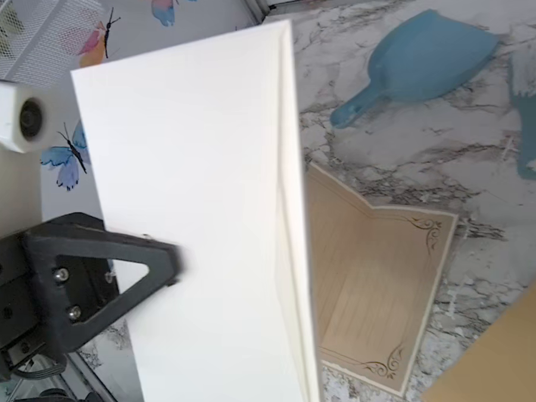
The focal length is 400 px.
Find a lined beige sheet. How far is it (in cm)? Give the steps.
Pixel: (379, 251)
Edge pixels: (330, 365), (379, 207)
Size in pixels = sqrt((379 - 330)**2 + (365 - 207)**2) = 165 px
True size ~ 17.8 cm
Depth = focal length * true size / size in pixels = 400 * 17.8 / 165 = 43.2 cm
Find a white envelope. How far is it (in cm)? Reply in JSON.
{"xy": [189, 114], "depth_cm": 17.1}
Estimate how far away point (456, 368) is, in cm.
35.7
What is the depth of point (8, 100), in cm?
18.3
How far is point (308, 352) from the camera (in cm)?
18.8
